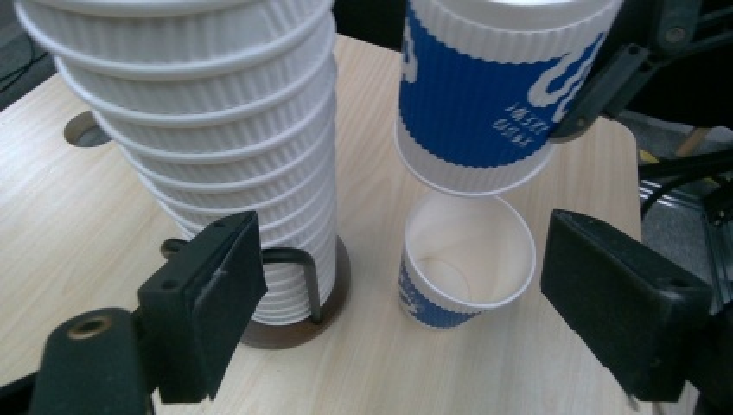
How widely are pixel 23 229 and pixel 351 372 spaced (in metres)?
0.277

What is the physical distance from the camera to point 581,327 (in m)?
0.074

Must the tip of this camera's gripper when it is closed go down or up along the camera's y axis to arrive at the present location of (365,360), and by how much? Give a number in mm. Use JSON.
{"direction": "down", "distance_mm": 100}

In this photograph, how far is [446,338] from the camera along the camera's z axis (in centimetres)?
27.7

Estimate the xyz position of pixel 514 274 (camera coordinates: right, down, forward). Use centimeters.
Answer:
(9.1, 4.1, 23.2)

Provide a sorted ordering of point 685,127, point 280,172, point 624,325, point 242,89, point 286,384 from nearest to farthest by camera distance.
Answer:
point 624,325 < point 242,89 < point 280,172 < point 286,384 < point 685,127

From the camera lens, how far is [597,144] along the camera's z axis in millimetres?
409

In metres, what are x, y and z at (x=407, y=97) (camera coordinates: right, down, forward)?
(0.016, -0.043, 0.146)

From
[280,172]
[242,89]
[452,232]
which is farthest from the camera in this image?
[452,232]

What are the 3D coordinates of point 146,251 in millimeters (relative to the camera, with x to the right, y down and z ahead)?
(-172, 34, 291)

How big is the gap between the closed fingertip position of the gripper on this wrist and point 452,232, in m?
0.171

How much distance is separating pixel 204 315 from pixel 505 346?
26.1 centimetres

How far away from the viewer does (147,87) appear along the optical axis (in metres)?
0.087

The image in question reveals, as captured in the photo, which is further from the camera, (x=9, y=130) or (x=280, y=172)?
(x=9, y=130)

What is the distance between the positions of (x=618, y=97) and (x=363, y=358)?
0.216m

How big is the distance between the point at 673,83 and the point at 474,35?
1442 mm

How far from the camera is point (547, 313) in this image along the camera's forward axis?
29.5 centimetres

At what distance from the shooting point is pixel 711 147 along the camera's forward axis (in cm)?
134.2

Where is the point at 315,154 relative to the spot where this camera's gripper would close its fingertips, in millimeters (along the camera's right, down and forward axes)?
(-28, -27, 23)

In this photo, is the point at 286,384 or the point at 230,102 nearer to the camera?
the point at 230,102

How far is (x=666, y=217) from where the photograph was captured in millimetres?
1162

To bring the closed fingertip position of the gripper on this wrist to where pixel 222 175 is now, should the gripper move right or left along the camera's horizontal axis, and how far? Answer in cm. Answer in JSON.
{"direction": "left", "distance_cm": 5.4}

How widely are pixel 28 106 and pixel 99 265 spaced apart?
0.201 metres

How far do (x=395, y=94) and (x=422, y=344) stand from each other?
270mm

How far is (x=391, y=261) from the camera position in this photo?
30.7cm

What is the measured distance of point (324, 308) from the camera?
0.269 meters

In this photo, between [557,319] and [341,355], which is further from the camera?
[557,319]
